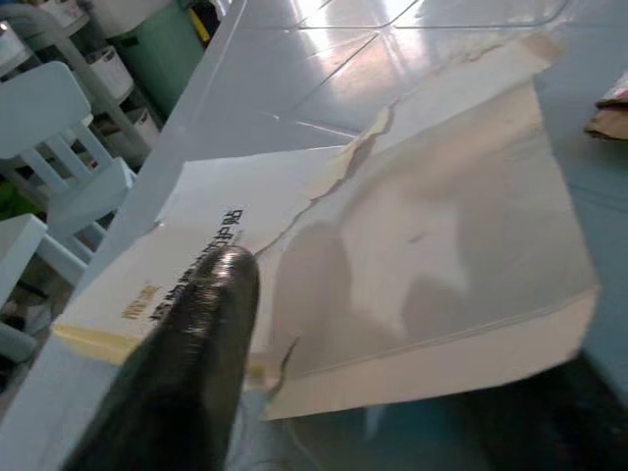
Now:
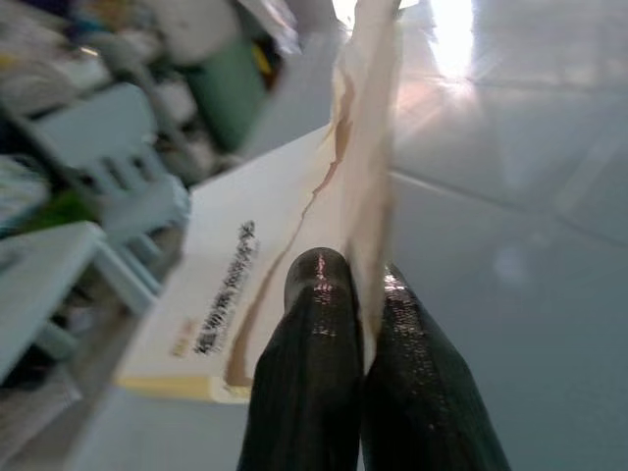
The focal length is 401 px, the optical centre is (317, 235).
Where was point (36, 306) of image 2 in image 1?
out of view
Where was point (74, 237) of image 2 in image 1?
[15, 233]
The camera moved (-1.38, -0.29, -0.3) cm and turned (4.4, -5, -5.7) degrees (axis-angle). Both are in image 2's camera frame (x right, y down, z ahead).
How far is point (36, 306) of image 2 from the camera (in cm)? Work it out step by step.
Same point in image 1: out of view, so can't triangulate
Estimated depth ≈ 82.2 cm
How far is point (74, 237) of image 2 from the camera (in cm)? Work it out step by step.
Same point in image 1: (15, 233)
Lens distortion: small
Corrected for the turn = (15, 233) rotated by (-4.4, 5, 5.7) degrees = (67, 236)
Shift in x = 67 - 74 = -7 px, too small to triangulate
Estimated depth ≈ 89.9 cm
